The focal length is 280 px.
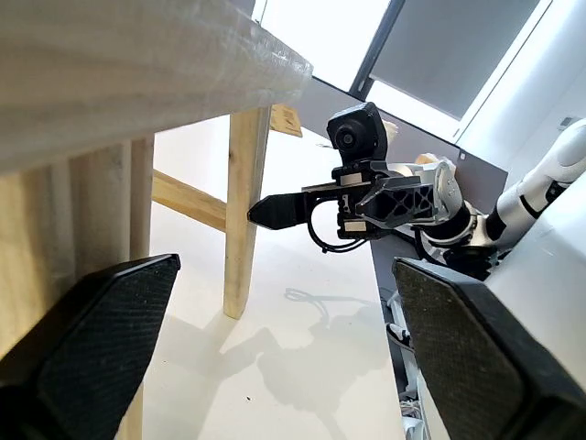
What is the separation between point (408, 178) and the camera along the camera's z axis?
0.227 m

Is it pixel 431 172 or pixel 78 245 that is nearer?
pixel 78 245

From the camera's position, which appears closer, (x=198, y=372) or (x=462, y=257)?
(x=198, y=372)

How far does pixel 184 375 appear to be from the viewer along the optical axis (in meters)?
0.229

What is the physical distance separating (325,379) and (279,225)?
0.538ft

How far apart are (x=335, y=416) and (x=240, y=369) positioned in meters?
0.096

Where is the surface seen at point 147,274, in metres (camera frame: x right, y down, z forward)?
(-0.040, 0.010, 0.077)

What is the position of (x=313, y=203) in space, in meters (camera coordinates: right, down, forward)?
(0.019, -0.034, 0.255)

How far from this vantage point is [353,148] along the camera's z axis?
238 mm

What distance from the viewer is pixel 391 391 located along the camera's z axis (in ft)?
0.976

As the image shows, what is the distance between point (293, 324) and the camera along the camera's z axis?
317mm

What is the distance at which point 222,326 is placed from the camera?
0.278 m

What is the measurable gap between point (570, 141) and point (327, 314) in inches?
11.87

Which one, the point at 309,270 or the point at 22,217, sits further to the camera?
the point at 309,270

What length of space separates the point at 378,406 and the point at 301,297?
14.2cm

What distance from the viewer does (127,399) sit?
7.1 centimetres

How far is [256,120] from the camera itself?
0.531 feet
